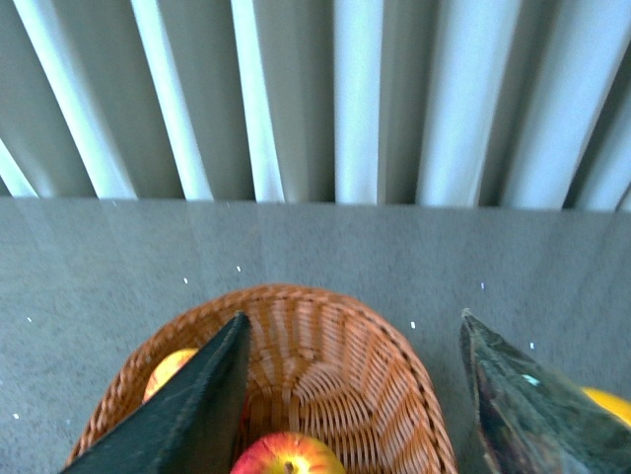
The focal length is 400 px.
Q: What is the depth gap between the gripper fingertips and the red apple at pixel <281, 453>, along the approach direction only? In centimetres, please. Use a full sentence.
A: Only counting the approach direction, the red apple at pixel <281, 453> is forward of the fingertip plane by 6 centimetres.
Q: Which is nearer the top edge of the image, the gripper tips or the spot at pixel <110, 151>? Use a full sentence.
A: The spot at pixel <110, 151> is nearer the top of the image than the gripper tips.
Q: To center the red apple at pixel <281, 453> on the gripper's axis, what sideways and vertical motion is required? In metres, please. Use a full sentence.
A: To line the gripper up with the red apple at pixel <281, 453> in its own frame, it should move 0.03 metres to the left and 0.15 metres down.
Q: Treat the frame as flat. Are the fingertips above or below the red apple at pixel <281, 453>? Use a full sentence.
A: The fingertips appear above the red apple at pixel <281, 453> in the frame.
